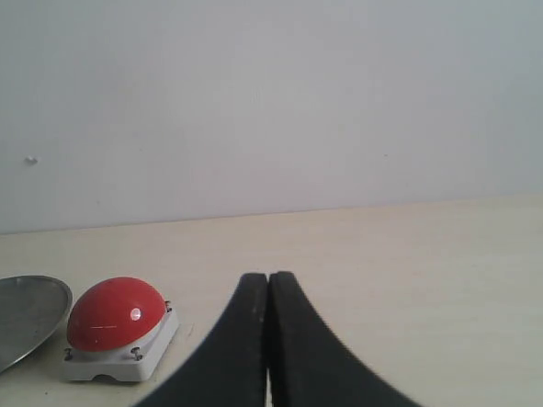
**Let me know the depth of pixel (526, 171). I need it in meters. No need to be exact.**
Looks like 0.66 meters.

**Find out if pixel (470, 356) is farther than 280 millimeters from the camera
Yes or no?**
yes

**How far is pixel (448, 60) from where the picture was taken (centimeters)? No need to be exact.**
About 60 centimeters.

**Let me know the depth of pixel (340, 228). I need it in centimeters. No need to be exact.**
The depth is 64 centimeters.

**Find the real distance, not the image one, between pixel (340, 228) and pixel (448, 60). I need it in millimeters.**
Estimated: 268 millimeters.

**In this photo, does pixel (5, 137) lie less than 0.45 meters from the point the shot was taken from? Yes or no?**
no

